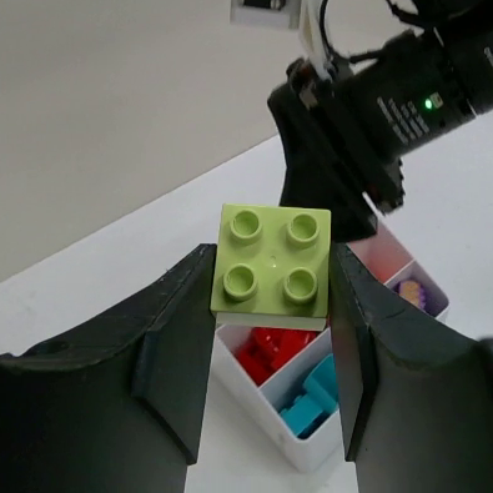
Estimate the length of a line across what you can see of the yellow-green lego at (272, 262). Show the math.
Real size: about 3.2 cm
Edge pixels: (268, 325), (276, 207)
Size in the image = sqrt((276 - 268)^2 + (325 - 207)^2) = 118 px
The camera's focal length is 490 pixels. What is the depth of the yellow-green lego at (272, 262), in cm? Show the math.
Distance from the camera = focal length * real size / size in the image = 490 * 3.2 / 118 = 13.3 cm
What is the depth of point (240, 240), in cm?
13.1
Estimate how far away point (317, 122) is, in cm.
26.1
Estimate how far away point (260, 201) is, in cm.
66.1
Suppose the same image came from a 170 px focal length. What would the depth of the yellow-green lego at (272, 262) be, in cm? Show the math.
Distance from the camera = focal length * real size / size in the image = 170 * 3.2 / 118 = 4.6 cm
